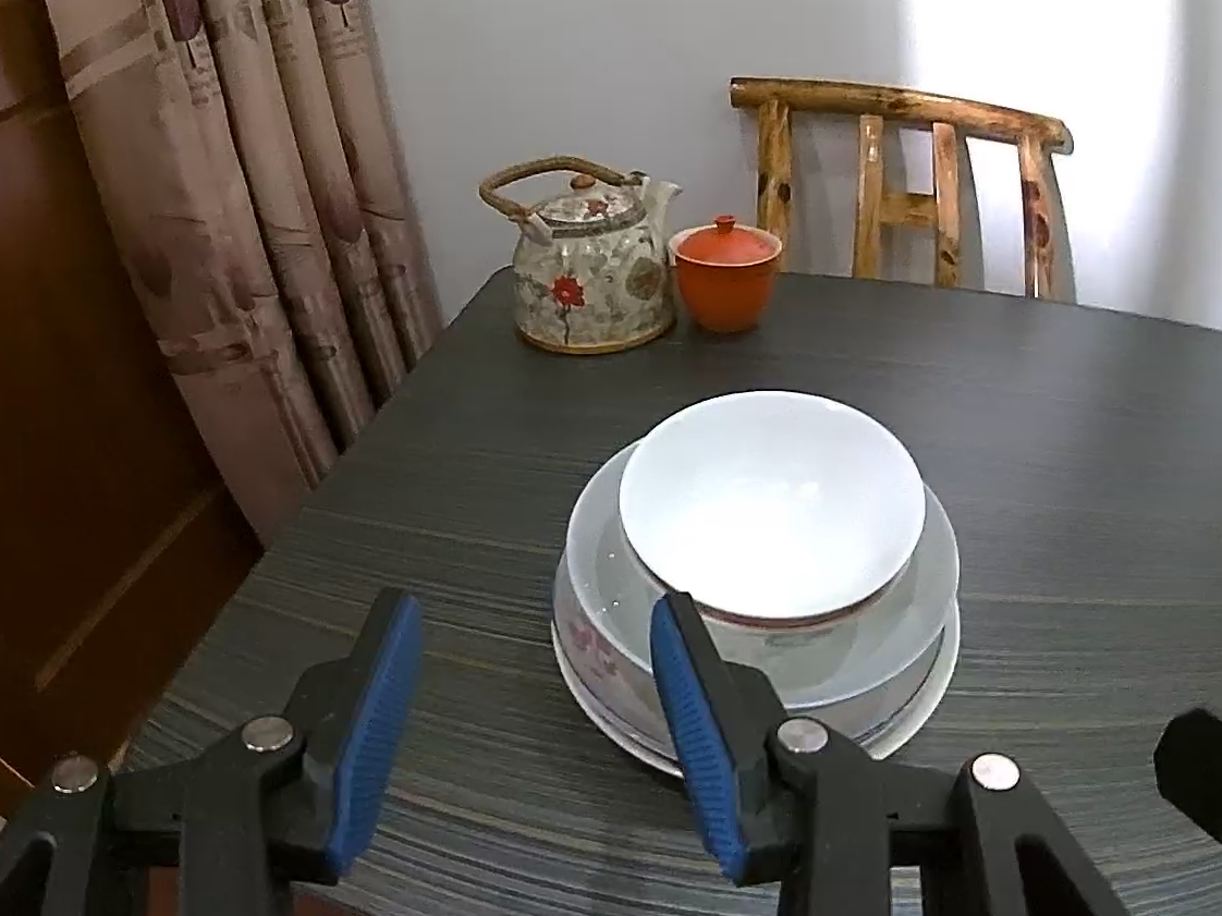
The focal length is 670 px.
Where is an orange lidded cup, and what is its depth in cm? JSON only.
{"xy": [725, 275], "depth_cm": 46.3}
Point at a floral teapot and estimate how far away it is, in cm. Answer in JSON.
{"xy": [595, 275], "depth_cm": 47.3}
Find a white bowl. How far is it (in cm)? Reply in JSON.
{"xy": [769, 509], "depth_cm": 22.1}
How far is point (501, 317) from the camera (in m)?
0.576
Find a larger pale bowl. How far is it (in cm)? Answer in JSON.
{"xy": [927, 590], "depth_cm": 20.3}
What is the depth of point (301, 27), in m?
0.693
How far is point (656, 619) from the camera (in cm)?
11.6
